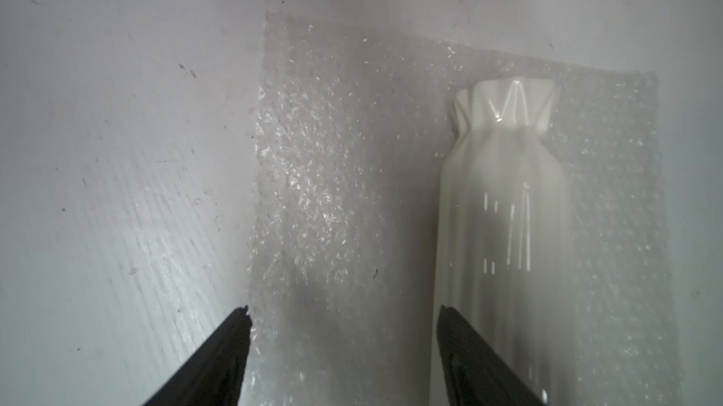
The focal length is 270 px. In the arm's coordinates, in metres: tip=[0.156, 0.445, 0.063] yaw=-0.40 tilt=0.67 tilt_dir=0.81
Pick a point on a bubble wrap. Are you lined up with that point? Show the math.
Bubble wrap: at (317, 182)
Where the gripper would land if it went straight down: (320, 285)
Gap right in the image ≈ -0.004 m
Gap up in the image ≈ 0.053 m
Image right, in the arm's axes = (cos(yaw), sin(yaw)) = (cos(-0.40), sin(-0.40)) = (0.921, -0.389)
Image up, in the arm's axes = (-sin(yaw), cos(yaw)) = (0.389, 0.921)
Move = gap right × image right + gap up × image up = -0.004 × (0.921, -0.389) + 0.053 × (0.389, 0.921) = (0.017, 0.050) m
Goal = tip + move = (0.156, 0.445) + (0.017, 0.050) = (0.173, 0.495) m
Length of the move = √(0.017² + 0.050²) = 0.053 m
Lined up (within 0.02 m)? 0.053 ≥ 0.02, so no
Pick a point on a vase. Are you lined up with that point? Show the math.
Vase: at (503, 201)
Where the gripper would land if it went straight down: (320, 285)
Gap right in the image ≈ 0.080 m
Gap up in the image ≈ 0.042 m
Image right, in the arm's axes = (cos(yaw), sin(yaw)) = (cos(-0.40), sin(-0.40)) = (0.921, -0.389)
Image up, in the arm's axes = (-sin(yaw), cos(yaw)) = (0.389, 0.921)
Move = gap right × image right + gap up × image up = 0.080 × (0.921, -0.389) + 0.042 × (0.389, 0.921) = (0.090, 0.008) m
Goal = tip + move = (0.156, 0.445) + (0.090, 0.008) = (0.246, 0.453) m
Length of the move = √(0.090² + 0.008²) = 0.090 m
Lined up (within 0.02 m)? 0.090 ≥ 0.02, so no
